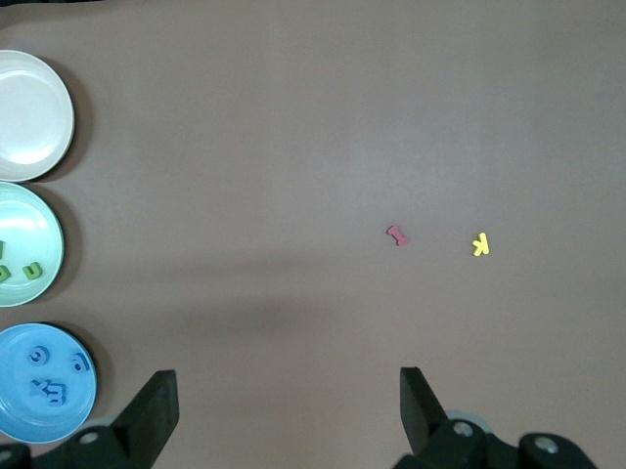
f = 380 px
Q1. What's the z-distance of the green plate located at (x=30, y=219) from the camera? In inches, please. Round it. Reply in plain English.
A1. Along the camera's viewing axis, the green plate located at (x=30, y=219) is 24 inches out.

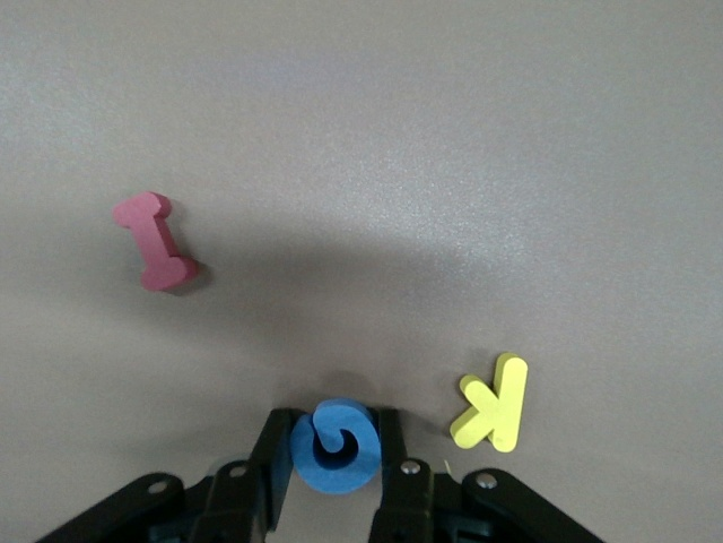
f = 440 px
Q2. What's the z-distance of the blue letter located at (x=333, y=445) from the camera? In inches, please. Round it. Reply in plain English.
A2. Along the camera's viewing axis, the blue letter located at (x=333, y=445) is 6 inches out.

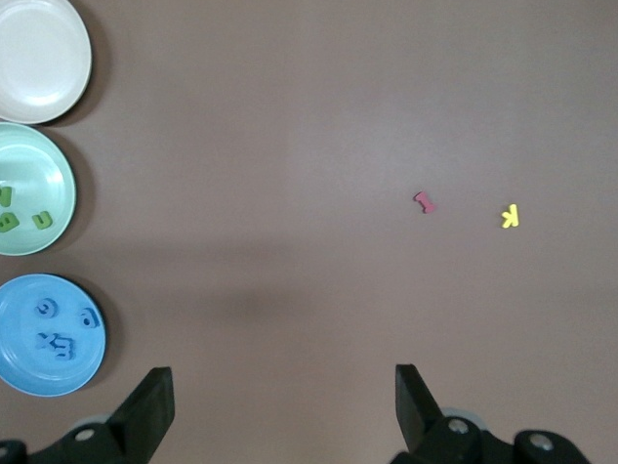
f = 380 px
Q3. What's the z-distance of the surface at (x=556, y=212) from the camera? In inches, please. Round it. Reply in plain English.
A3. Along the camera's viewing axis, the surface at (x=556, y=212) is 22 inches out.

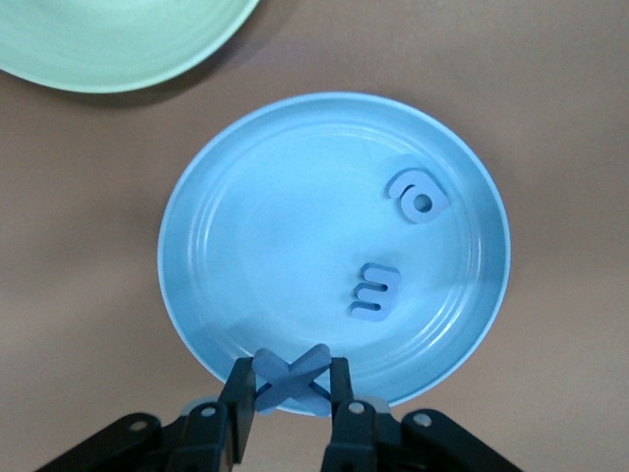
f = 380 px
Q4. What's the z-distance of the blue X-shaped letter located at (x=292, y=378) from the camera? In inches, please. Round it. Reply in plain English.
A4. Along the camera's viewing axis, the blue X-shaped letter located at (x=292, y=378) is 6 inches out.

